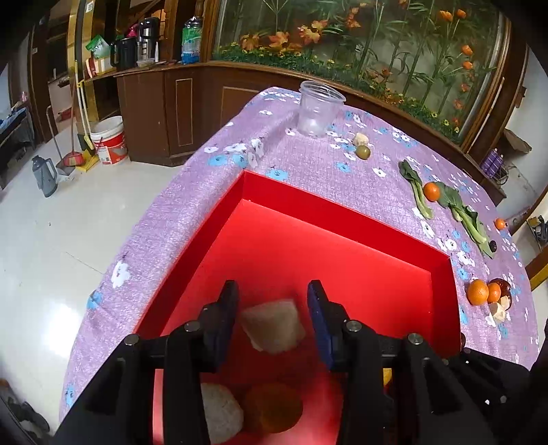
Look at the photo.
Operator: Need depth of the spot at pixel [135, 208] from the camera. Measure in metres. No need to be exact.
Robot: Approximately 1.06 m
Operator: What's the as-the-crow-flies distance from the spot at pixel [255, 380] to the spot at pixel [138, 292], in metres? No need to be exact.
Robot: Approximately 0.10 m
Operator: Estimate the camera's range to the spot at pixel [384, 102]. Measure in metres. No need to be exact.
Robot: Approximately 0.94 m
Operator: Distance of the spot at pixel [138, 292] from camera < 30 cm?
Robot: Yes
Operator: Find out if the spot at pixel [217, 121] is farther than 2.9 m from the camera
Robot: No
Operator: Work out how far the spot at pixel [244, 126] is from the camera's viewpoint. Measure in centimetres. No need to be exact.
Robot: Approximately 29 cm
